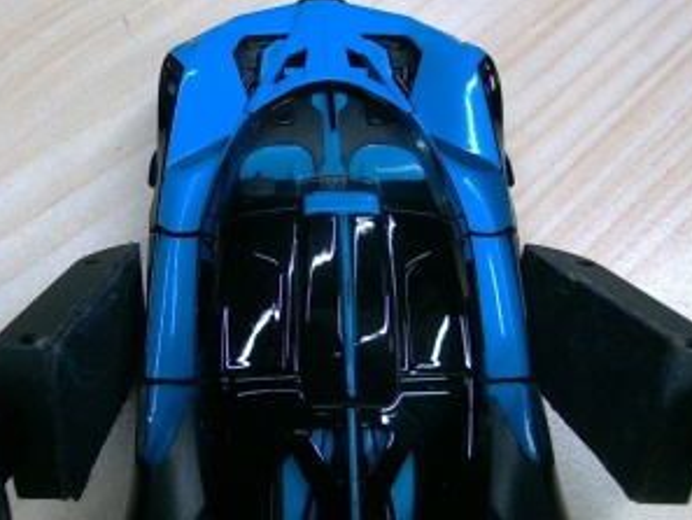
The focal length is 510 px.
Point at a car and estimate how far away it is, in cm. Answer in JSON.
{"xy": [336, 364], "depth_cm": 6.9}
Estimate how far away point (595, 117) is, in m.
0.122
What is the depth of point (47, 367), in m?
0.061
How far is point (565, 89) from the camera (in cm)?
12.5
